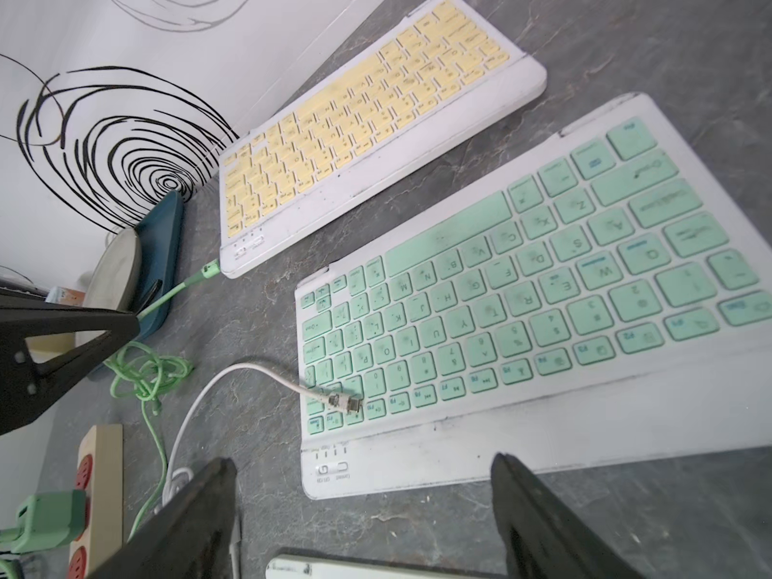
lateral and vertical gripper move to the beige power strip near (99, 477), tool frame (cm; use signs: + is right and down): [-29.4, 24.4]
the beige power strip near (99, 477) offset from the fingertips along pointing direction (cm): 16.7
